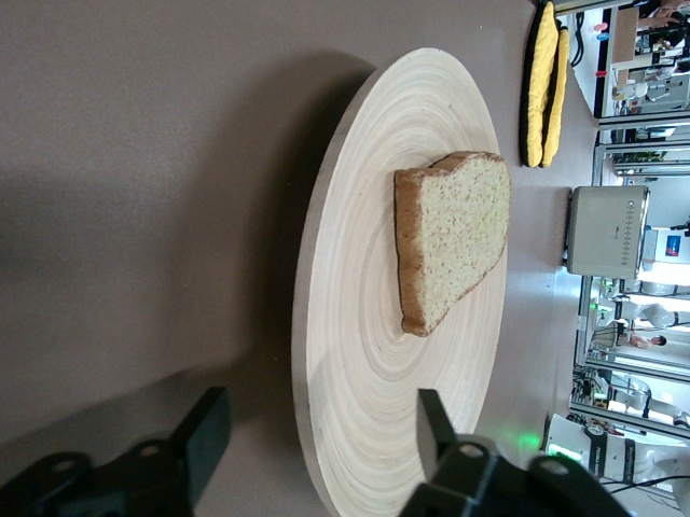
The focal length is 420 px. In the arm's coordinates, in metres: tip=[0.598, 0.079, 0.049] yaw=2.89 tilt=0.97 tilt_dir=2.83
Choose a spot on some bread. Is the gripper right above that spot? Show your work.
Bread: at (451, 204)
Where the gripper would land: (306, 415)
Error right in the image ≈ 0.172 m
Error up in the image ≈ 0.083 m
Image right, in the arm's axes = (cos(yaw), sin(yaw)) = (cos(2.89), sin(2.89)) = (-0.969, 0.249)
Image up, in the arm's axes = (-sin(yaw), cos(yaw)) = (-0.249, -0.969)
Move = error right × image right + error up × image up = 0.172 × (-0.969, 0.249) + 0.083 × (-0.249, -0.969) = (-0.187, -0.038) m
Target = tip + move = (0.598, 0.079) + (-0.187, -0.038) = (0.411, 0.041) m
Length of the move = √((-0.187)² + (-0.038)²) = 0.191 m
Lined up (within 0.02 m)? 0.191 ≥ 0.02, so no
